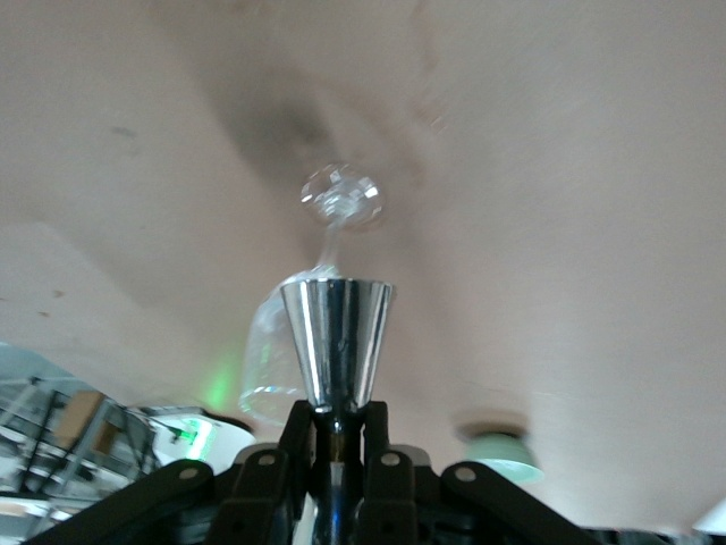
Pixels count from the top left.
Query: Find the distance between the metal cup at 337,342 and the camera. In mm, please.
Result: Roughly 140 mm.
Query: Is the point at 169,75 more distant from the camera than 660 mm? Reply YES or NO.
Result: NO
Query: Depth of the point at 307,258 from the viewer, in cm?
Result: That's 45.9 cm.
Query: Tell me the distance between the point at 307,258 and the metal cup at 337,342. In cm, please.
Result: About 32.6 cm.
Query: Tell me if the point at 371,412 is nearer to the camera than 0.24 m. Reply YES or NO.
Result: YES
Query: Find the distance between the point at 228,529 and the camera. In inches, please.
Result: 3.4 in, roughly.
